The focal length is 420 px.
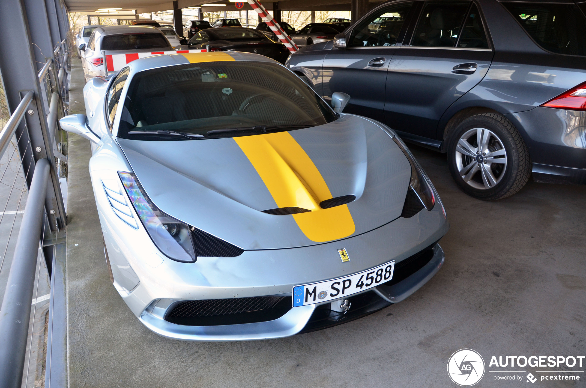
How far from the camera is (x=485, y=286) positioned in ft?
7.88

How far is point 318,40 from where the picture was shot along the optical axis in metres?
15.1

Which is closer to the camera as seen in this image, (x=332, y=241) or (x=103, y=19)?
(x=332, y=241)

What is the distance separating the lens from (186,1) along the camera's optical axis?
29875 mm

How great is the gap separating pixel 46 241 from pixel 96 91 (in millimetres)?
1415

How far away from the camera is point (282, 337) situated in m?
1.70

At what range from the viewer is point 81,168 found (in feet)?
14.5

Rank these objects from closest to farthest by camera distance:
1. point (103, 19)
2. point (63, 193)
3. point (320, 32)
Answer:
1. point (63, 193)
2. point (320, 32)
3. point (103, 19)

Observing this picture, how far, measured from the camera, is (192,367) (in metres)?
1.86

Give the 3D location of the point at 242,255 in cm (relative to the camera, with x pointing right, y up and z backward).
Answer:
(-20, -25, -169)

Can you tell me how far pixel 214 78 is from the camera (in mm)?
2736

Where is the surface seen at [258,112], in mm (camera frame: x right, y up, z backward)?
(-219, 510, -2643)

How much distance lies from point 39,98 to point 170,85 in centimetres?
100

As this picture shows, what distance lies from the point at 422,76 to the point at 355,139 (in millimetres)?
1561

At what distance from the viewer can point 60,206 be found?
3045mm

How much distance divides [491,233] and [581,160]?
2.45 feet

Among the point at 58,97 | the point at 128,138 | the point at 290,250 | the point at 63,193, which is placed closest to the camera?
the point at 290,250

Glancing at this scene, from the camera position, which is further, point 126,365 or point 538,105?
point 538,105

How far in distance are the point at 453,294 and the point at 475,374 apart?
567mm

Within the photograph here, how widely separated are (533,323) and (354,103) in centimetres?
285

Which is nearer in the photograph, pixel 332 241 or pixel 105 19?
pixel 332 241

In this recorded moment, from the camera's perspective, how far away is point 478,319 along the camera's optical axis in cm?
214

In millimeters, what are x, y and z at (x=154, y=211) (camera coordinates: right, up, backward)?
(-597, -76, -1811)
